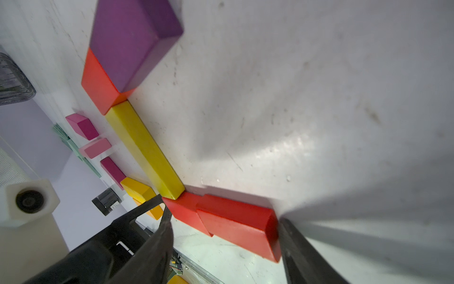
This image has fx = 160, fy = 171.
Q1. What's the remaining forward stroke to the orange block at x=98, y=86?
[A] 8.6 cm
[B] 5.3 cm
[C] 22.7 cm
[D] 14.0 cm
A1. [B] 5.3 cm

Q2. Before grasping the long yellow block at x=125, y=121, what lateral and vertical alignment move is needed?
[A] right by 7.9 cm; down by 4.3 cm
[B] left by 7.9 cm; down by 4.3 cm
[C] left by 7.9 cm; up by 4.3 cm
[D] right by 7.9 cm; up by 4.3 cm
A2. [C] left by 7.9 cm; up by 4.3 cm

Q3. Report the depth value at the dark purple block at x=137, y=30.
[A] 11.1 cm
[B] 19.9 cm
[C] 6.2 cm
A3. [C] 6.2 cm

Q4. Figure out if the end effector must move up or down in its own image frame to point at the orange block at x=98, y=86.
[A] down
[B] up
A4. [B] up

Q5. Tell me the sideways offset of the red block at x=243, y=223 relative to the end effector. (in cm)
A5. right by 1.1 cm

Q6. Could you work out how far sideways the hand must move to line up with the dark purple block at x=137, y=30?
[A] left by 3.4 cm
[B] right by 3.4 cm
A6. [A] left by 3.4 cm

Q7. Along the approach vector, what's the offset from the TCP to the long yellow block at x=125, y=121?
[A] 3.3 cm
[B] 5.5 cm
A7. [B] 5.5 cm

